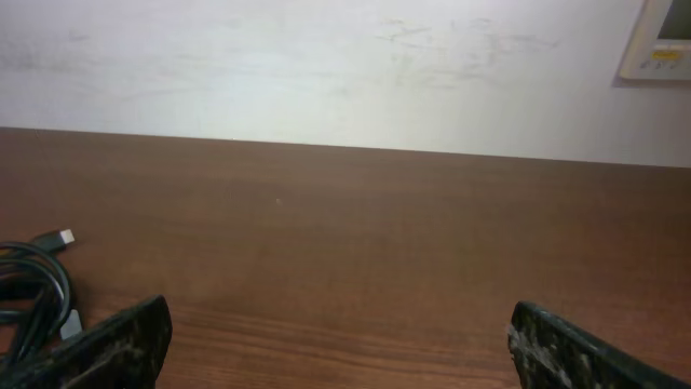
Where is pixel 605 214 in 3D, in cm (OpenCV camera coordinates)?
(34.2, 2.8, 45.3)

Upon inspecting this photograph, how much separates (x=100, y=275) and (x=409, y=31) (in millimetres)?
505

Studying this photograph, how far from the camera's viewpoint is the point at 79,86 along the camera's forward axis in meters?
0.634

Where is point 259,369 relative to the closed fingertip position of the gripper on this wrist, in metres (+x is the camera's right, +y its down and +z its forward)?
(-0.062, 0.097, 0.167)

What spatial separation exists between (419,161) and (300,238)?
27.1 centimetres

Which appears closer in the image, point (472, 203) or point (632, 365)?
point (632, 365)

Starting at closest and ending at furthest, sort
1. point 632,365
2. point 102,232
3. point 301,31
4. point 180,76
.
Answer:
1. point 632,365
2. point 102,232
3. point 301,31
4. point 180,76

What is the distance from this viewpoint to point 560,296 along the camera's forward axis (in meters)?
0.329

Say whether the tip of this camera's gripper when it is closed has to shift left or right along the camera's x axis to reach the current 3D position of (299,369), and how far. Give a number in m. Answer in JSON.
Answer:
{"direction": "left", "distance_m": 0.032}

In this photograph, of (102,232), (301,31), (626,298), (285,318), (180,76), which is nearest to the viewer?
(285,318)

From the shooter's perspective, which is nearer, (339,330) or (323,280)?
(339,330)

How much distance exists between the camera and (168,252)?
376 millimetres

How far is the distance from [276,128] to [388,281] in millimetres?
386

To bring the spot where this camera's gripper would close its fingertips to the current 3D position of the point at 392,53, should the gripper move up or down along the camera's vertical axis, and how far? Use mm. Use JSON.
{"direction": "up", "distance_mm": 252}

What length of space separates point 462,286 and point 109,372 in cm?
31.7

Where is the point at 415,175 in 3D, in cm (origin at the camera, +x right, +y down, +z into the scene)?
(11.1, -2.6, 53.8)

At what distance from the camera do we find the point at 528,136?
0.583 meters

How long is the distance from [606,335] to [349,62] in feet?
1.551

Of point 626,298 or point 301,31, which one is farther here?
point 301,31

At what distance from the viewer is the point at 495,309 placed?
31.4 centimetres

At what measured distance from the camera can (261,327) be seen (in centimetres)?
29.3

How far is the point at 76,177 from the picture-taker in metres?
0.519

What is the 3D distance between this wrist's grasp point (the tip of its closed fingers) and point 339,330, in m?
0.214

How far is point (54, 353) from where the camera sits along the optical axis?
6.4cm

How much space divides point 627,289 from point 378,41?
0.444 meters

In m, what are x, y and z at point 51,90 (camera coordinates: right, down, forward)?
(-0.542, -0.190, 0.644)

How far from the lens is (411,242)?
0.397 m
